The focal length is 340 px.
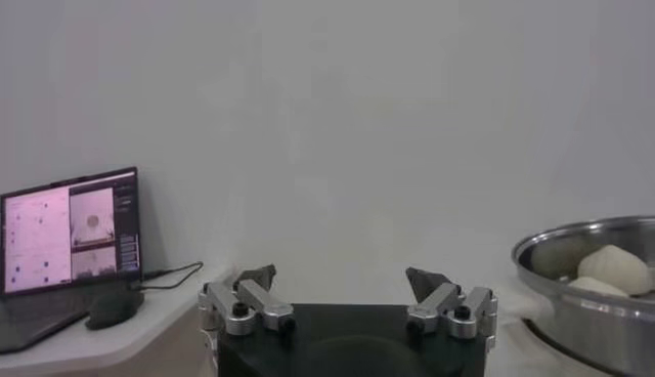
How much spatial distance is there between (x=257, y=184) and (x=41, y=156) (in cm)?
56.5

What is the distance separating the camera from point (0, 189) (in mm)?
847

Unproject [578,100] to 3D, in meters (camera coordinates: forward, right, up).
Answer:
(0.628, 0.471, 0.167)

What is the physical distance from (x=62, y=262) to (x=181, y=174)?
33.5 centimetres

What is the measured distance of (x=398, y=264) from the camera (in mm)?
706

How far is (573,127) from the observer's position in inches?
24.88

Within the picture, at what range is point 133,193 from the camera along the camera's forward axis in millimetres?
745

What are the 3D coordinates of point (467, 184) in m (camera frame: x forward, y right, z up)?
(0.674, 0.277, 0.010)

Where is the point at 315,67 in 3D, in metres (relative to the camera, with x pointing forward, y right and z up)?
(0.707, -0.028, 0.257)

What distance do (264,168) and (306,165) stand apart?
3.72 inches

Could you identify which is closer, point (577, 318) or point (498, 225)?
point (577, 318)

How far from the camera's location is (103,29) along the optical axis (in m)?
0.77

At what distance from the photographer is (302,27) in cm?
70.5

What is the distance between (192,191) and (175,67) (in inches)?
11.09

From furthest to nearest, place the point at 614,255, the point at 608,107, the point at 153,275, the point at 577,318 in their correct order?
the point at 153,275 → the point at 608,107 → the point at 614,255 → the point at 577,318

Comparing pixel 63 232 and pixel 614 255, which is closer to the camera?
pixel 614 255

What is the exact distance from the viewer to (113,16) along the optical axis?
76.8 cm

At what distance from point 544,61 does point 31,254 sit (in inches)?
46.72

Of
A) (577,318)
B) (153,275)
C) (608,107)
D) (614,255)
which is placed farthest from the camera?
(153,275)

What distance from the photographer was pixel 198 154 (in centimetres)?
76.1

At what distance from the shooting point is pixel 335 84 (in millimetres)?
703

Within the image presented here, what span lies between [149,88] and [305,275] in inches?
21.76

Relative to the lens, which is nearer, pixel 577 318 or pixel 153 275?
pixel 577 318
